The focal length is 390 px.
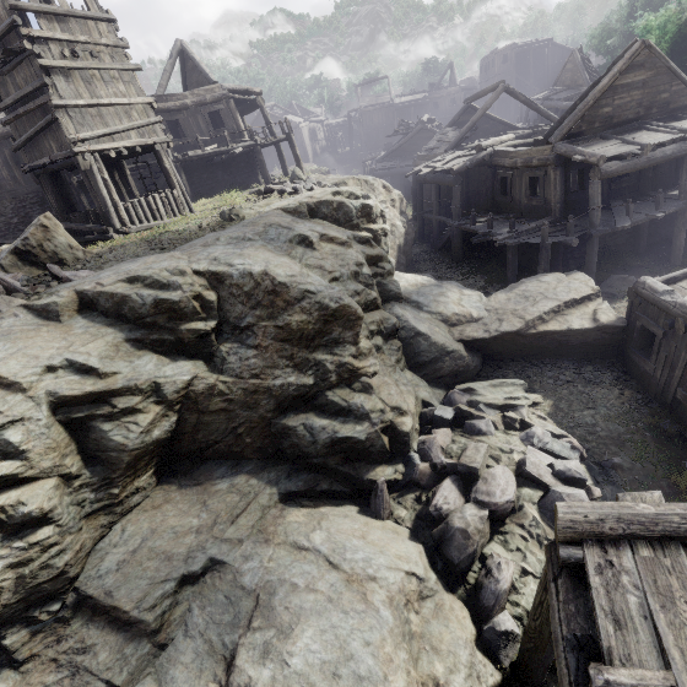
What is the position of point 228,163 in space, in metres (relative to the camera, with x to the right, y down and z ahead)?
(-7.00, -10.96, 24.32)

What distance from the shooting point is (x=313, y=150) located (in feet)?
199

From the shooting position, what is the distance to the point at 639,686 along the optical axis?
2875mm

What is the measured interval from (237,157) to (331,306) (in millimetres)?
19808

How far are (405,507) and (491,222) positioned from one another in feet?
49.2

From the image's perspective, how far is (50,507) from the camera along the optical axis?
240 inches

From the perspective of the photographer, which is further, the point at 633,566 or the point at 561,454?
the point at 561,454

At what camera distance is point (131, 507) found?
754cm

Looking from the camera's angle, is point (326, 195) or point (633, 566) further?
point (326, 195)

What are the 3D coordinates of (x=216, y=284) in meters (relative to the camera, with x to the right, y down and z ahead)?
(-2.76, -1.29, 8.61)

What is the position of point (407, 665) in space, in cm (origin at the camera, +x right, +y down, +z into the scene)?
(95, 475, 566)

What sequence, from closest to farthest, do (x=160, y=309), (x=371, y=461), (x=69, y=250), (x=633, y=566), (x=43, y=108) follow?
(x=633, y=566), (x=160, y=309), (x=371, y=461), (x=69, y=250), (x=43, y=108)

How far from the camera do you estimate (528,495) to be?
8.38 m

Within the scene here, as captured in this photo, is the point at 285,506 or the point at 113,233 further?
the point at 113,233

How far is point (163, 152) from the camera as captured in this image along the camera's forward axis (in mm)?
15404

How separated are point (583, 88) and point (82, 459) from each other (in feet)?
160

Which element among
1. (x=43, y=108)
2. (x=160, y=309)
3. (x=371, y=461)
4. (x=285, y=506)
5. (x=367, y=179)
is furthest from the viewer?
(x=367, y=179)

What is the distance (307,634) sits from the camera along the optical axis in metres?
6.01

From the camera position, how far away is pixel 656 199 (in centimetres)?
1656

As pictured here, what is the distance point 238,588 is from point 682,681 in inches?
249

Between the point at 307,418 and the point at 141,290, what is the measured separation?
441 centimetres

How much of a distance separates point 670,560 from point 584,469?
21.5 feet

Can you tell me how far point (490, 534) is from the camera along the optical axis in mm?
8014
